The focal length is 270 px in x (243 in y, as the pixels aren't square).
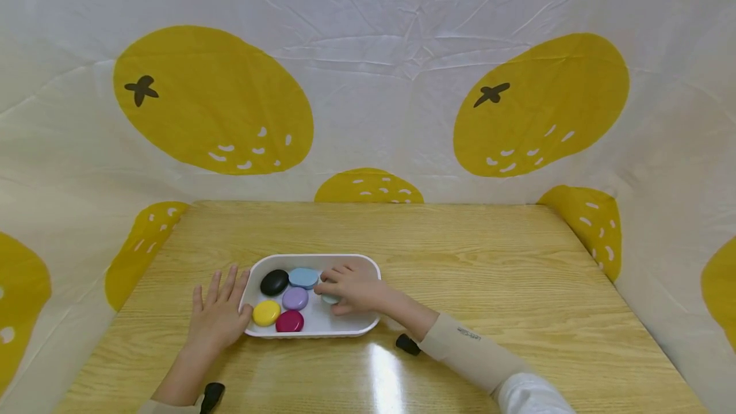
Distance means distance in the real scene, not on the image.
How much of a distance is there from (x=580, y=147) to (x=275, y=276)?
0.754 m

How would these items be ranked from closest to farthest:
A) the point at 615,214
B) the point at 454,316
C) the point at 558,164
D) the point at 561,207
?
the point at 454,316
the point at 615,214
the point at 558,164
the point at 561,207

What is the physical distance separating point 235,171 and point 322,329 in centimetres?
43.9

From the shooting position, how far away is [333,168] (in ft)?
2.109

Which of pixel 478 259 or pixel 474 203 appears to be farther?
pixel 474 203

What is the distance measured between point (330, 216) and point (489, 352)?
18.60 inches

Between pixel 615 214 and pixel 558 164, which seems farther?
pixel 558 164

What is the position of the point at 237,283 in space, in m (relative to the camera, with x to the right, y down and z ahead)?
(-0.232, 0.152, 0.470)

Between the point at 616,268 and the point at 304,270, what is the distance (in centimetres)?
67.1

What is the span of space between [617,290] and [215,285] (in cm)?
81.4

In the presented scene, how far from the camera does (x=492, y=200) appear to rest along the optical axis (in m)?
0.753

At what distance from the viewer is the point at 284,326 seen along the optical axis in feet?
1.549

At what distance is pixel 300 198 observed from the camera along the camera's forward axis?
721 millimetres

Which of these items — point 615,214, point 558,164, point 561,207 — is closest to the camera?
point 615,214

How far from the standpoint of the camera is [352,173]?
2.148 ft

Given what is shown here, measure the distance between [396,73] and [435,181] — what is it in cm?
30.7

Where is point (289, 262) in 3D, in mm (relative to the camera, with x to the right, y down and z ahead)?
(-163, 130, 546)

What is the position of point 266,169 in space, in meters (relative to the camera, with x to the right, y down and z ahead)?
(-0.243, -0.096, 0.634)

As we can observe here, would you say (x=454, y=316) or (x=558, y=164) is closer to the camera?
(x=454, y=316)

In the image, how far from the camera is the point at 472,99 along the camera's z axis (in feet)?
1.638

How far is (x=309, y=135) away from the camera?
56.1 cm

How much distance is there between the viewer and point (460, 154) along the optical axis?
1.994 ft

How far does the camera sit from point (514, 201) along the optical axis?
757 mm
